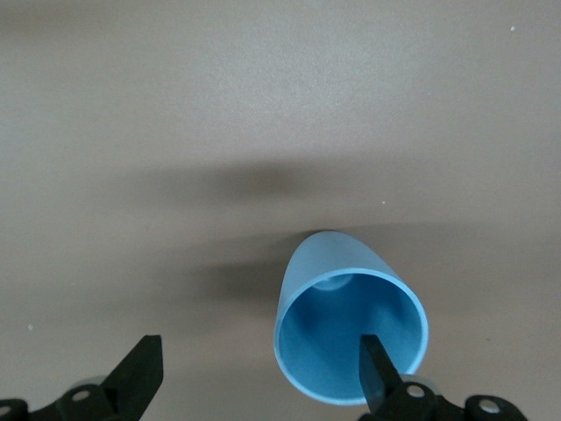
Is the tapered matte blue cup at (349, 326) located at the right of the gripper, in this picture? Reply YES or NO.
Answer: YES.
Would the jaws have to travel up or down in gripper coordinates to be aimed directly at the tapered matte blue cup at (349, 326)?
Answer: Go down.
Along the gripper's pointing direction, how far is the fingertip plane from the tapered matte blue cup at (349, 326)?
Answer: 7.8 centimetres along the approach axis.
